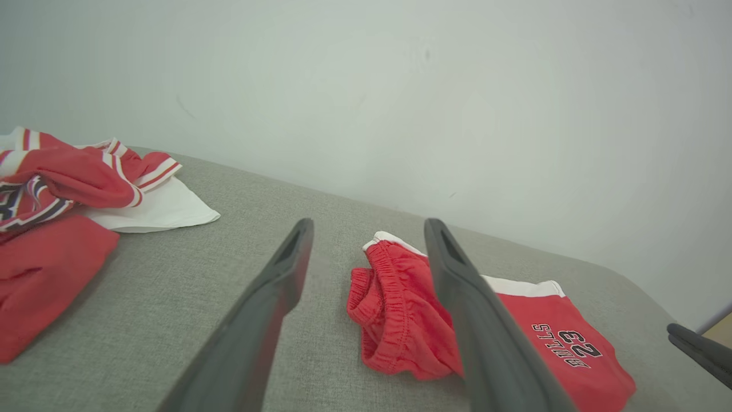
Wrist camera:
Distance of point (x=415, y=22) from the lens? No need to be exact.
Around 46 cm.
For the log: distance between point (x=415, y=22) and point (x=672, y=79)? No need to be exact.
Around 55 cm.
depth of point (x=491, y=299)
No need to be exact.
Around 7 cm.
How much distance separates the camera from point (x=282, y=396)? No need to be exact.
Around 17 cm.
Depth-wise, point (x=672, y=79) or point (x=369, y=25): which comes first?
Point (x=369, y=25).
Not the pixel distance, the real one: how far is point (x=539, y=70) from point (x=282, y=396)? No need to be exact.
Around 62 cm.
